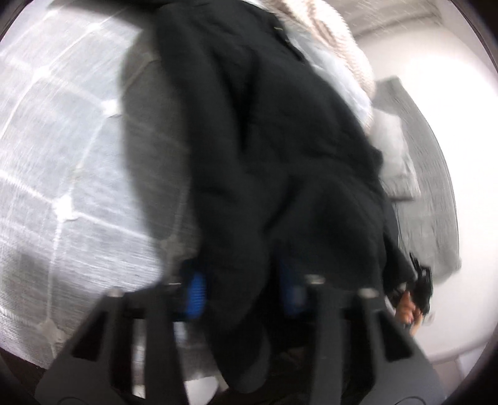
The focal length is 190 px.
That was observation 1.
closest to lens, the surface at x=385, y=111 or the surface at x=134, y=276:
surface at x=134, y=276
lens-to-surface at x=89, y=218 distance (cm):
8
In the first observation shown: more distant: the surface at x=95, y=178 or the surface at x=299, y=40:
surface at x=299, y=40
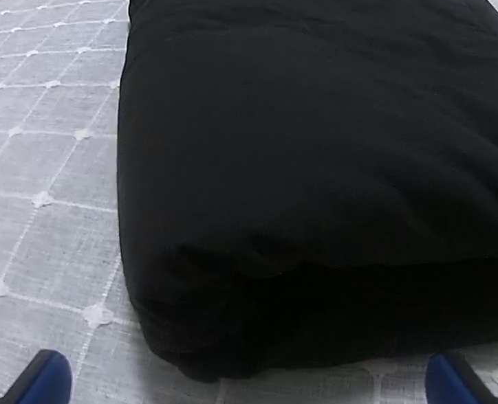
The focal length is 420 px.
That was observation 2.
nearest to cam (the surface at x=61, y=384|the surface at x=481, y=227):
surface at x=61, y=384
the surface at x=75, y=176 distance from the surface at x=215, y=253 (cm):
16
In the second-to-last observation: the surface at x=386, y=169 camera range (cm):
91
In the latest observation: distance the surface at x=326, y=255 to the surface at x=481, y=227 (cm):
6
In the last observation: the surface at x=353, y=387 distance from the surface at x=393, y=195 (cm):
9
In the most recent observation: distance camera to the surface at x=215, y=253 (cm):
13
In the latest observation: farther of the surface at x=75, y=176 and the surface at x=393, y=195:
surface at x=75, y=176
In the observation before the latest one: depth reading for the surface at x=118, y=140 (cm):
10
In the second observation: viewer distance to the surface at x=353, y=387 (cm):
17
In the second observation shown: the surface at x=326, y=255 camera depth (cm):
14
